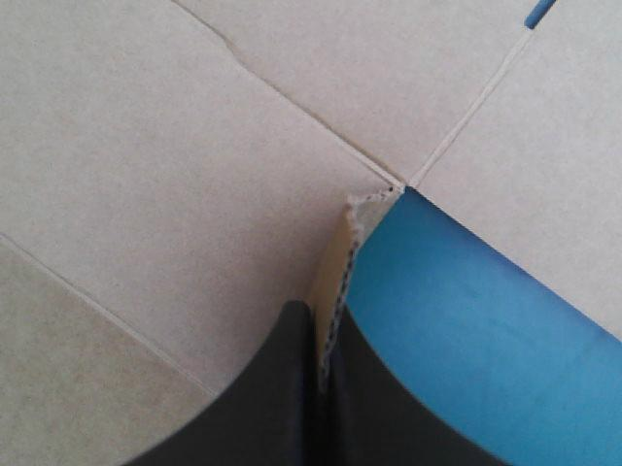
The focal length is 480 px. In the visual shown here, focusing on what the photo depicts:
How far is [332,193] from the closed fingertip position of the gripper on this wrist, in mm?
65

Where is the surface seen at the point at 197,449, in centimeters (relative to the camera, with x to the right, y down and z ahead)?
(-1.4, 3.0, 6.2)

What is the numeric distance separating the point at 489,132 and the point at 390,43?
0.046m

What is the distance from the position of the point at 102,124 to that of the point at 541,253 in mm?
166

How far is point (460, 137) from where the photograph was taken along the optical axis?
16.8cm

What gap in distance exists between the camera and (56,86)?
0.181 m

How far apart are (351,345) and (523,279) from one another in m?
0.103

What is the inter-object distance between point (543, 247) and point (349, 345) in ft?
0.346

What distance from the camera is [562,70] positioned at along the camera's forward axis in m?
0.158

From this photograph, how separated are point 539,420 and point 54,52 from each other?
22.6 cm

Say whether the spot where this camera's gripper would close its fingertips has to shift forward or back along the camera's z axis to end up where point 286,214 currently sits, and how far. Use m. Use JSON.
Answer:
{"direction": "forward", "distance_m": 0.056}

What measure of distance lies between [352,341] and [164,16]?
135mm

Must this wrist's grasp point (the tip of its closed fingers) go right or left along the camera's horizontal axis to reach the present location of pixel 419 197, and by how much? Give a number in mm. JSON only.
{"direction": "right", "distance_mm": 38}

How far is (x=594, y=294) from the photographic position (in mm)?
172

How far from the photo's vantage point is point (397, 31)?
162mm

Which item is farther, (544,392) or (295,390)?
(544,392)

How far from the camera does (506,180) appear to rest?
0.548 feet

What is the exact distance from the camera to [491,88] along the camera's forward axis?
0.162m

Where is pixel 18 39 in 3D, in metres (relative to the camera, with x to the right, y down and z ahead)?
(-0.107, -0.063, 0.179)

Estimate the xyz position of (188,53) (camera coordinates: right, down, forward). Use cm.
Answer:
(-4.4, -5.6, 17.4)

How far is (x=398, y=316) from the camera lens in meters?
0.181

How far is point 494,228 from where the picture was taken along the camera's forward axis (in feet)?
0.559

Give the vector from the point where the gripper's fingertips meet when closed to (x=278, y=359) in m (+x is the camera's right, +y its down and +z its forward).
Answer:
(-0.007, -0.004, -0.033)

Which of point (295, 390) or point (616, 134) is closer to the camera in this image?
point (295, 390)

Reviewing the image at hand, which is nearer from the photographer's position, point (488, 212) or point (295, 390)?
point (295, 390)
